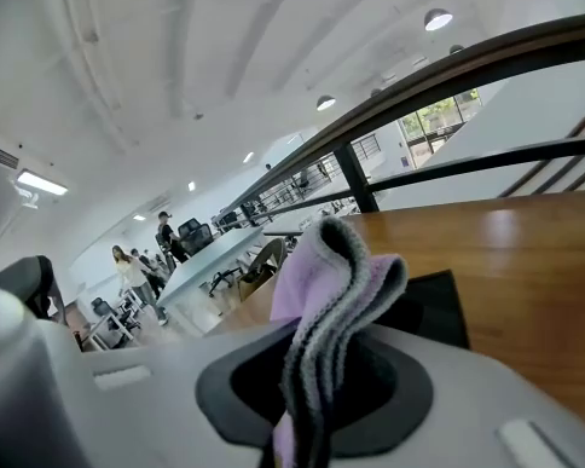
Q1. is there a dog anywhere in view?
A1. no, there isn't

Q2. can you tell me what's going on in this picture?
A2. a gripper is holding a folded purple and grey cloth in a bright, open office with a few people in the background.

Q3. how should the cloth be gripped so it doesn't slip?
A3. pinch it firmly through the folded layers

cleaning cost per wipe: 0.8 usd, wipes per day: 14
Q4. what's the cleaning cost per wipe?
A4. 0.8 usd

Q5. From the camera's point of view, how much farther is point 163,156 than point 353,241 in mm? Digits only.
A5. 4168

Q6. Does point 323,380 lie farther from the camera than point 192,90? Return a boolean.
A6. False

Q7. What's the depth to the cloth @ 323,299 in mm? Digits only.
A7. 79

